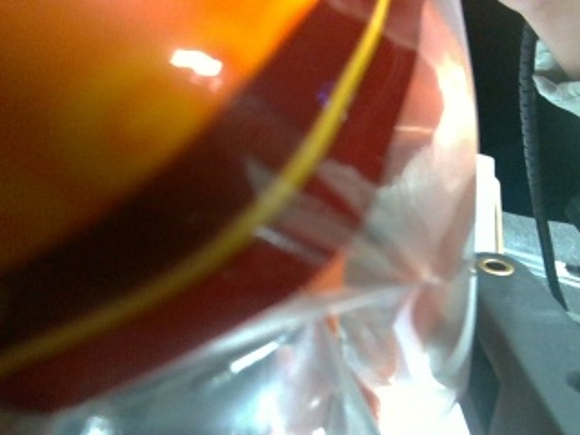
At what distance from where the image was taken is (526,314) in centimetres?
4.9

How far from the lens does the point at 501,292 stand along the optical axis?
0.176ft

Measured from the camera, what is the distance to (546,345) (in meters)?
0.043

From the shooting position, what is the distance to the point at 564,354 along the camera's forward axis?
1.66 inches

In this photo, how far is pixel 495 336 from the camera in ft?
0.157
